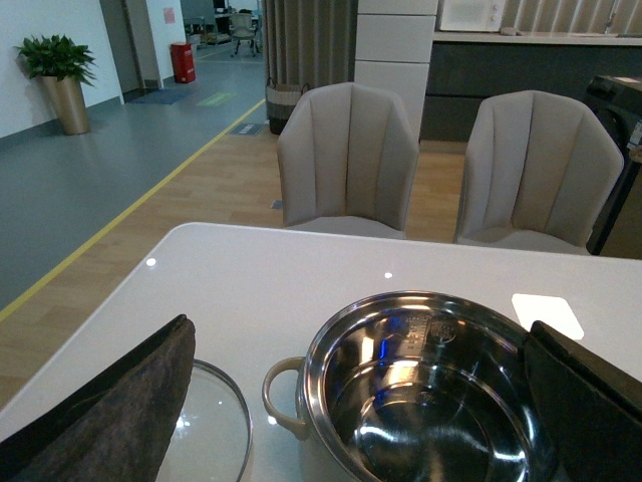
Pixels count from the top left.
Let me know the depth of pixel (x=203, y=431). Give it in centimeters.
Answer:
Roughly 45.4 cm from the viewpoint.
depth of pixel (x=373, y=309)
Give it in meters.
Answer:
I'd say 0.429 m.
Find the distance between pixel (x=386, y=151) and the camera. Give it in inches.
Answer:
54.2 in, roughly.
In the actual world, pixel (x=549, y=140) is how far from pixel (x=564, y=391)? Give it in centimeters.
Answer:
That's roughly 146.6 cm.
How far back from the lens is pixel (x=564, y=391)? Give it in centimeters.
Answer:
8.5 cm, roughly.
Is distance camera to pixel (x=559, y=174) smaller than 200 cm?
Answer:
Yes
